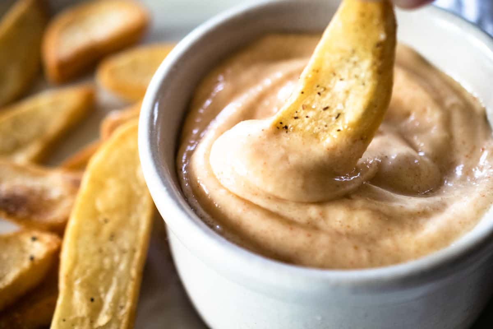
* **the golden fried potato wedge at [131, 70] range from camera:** 28 cm
